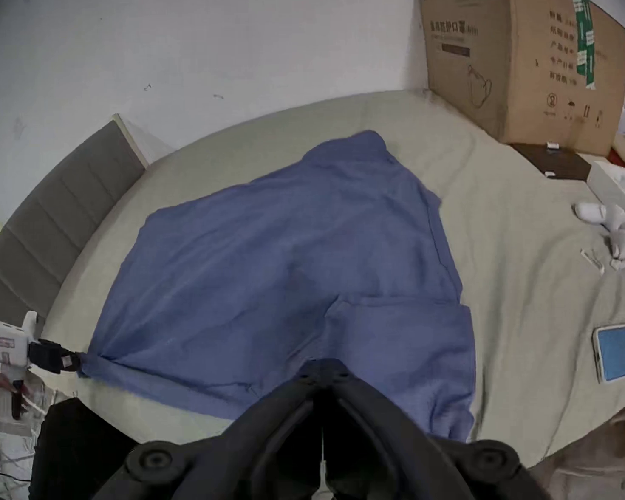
Input: Tell me the distance from the camera to the point at 179,378. I need it in m.
Output: The depth is 0.254 m.
Input: Tell me the distance from the camera to the point at 406,355. I need it in m.
Output: The depth is 0.216 m.
Input: Tell me the distance from the camera to the point at 216,301. I need it in m.
Output: The depth is 0.324 m.
Input: Tell me the distance from the camera to the point at 524,294. I need it in m.
Output: The depth is 0.217 m.
Input: Tell me the distance from the camera to the point at 248,312. I need it in m.
Output: The depth is 0.302 m.
